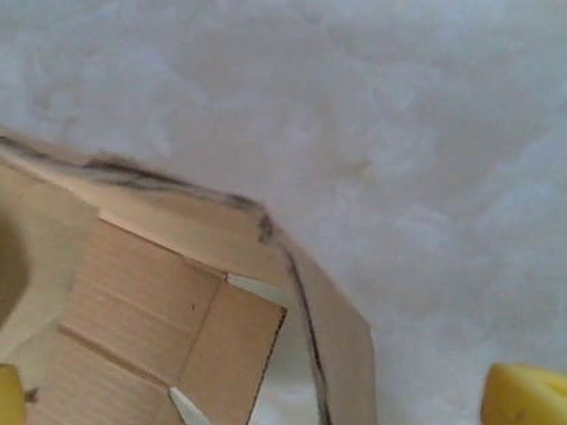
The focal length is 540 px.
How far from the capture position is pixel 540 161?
7.91 inches

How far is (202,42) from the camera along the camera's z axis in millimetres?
242

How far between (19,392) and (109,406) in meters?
0.126

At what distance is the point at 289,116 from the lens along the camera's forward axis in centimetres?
22.4

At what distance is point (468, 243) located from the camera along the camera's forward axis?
19.8cm

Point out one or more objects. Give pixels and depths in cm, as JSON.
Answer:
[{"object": "paper box", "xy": [169, 307], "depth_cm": 21.2}]

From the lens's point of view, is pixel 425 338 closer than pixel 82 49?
Yes

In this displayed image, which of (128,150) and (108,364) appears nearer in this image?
(108,364)

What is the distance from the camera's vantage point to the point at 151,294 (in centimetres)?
21.5

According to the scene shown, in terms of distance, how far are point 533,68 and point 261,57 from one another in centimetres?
11.0

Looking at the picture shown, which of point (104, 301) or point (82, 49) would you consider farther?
point (82, 49)

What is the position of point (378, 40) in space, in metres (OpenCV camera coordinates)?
(0.040, -0.073, 0.226)

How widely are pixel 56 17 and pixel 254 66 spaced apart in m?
0.113

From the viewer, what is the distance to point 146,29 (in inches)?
9.84

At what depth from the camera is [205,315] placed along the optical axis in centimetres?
20.9

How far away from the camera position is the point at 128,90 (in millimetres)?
243

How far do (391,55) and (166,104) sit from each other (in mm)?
100

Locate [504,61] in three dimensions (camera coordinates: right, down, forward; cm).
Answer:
(8.7, -5.9, 21.3)
